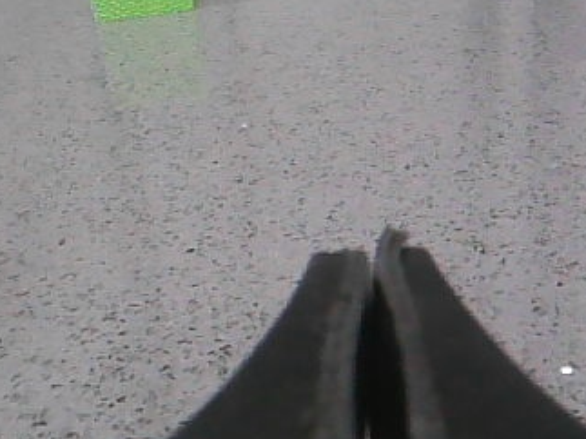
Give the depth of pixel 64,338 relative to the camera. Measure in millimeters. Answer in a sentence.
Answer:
Pixel 64,338 lies at roughly 276 millimeters from the camera.
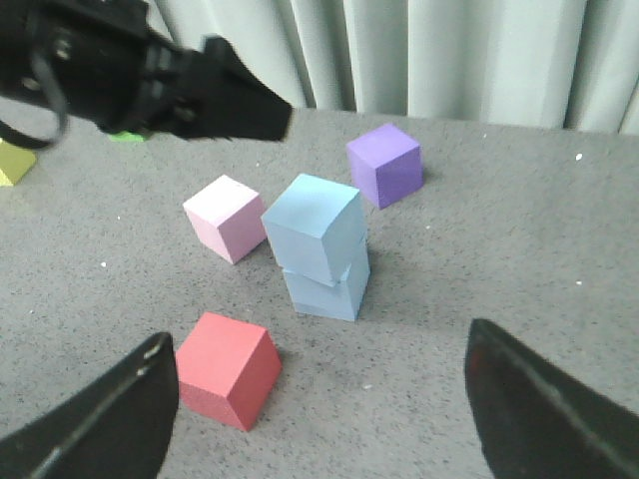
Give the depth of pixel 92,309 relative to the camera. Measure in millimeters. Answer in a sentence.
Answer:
Pixel 92,309 lies at roughly 520 millimeters from the camera.
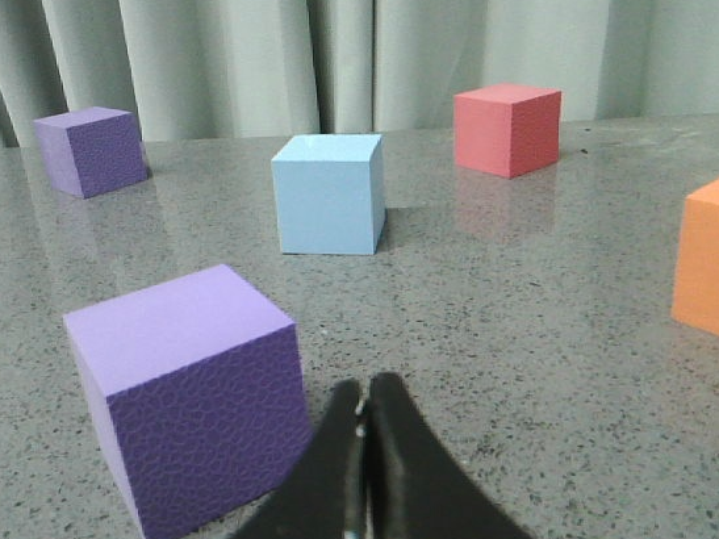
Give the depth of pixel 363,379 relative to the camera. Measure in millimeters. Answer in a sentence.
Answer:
Pixel 363,379 lies at roughly 284 millimeters from the camera.
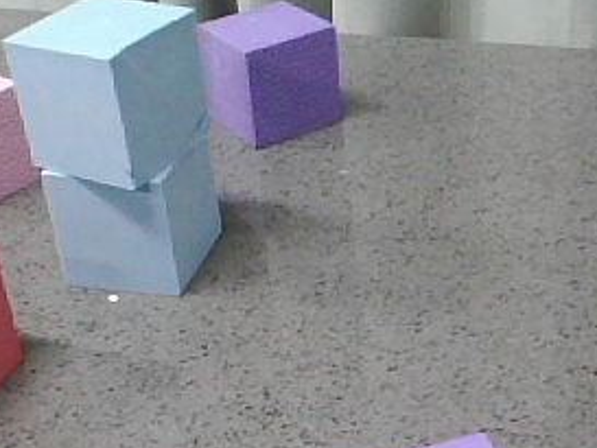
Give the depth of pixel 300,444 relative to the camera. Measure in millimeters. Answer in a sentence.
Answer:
Pixel 300,444 lies at roughly 405 millimeters from the camera.
